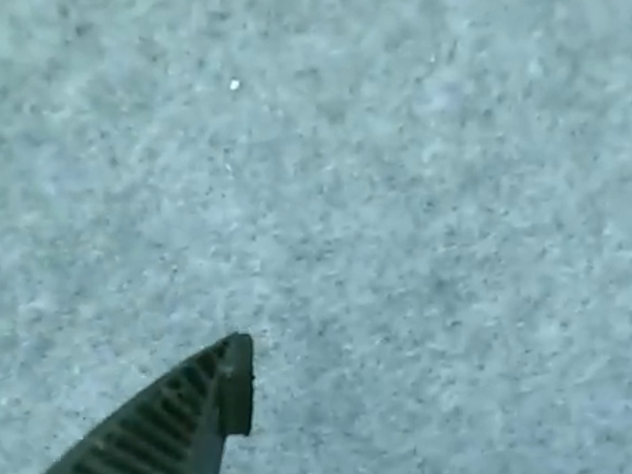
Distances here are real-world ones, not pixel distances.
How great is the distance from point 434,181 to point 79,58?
0.265 feet

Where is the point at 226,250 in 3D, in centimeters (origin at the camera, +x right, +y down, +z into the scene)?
(-2.0, 0.3, 14.0)

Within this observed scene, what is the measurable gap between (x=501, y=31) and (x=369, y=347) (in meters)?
0.077

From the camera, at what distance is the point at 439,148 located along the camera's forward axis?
141 mm

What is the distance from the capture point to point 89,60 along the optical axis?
0.423 ft

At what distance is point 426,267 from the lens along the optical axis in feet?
0.477

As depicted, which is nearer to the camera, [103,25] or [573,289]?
[103,25]

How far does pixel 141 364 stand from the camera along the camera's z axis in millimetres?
144

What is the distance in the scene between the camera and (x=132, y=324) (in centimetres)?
14.2

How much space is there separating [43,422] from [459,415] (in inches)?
3.91

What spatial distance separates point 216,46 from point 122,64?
0.020 meters

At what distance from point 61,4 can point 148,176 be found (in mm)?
38

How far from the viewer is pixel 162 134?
13.3 centimetres

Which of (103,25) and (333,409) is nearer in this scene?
(103,25)

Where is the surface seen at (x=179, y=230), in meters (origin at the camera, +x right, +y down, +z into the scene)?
(-0.031, -0.002, 0.138)

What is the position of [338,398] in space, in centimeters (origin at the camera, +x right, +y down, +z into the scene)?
(0.5, 3.9, 14.9)

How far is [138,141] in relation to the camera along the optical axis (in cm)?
13.3

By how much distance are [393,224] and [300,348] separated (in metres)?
0.036

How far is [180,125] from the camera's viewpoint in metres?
0.133

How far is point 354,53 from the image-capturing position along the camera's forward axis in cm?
13.5
